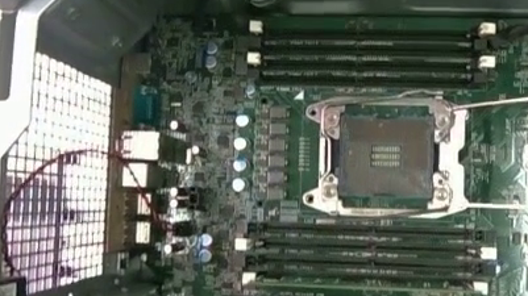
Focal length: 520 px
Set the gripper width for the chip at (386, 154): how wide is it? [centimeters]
5.9 centimetres
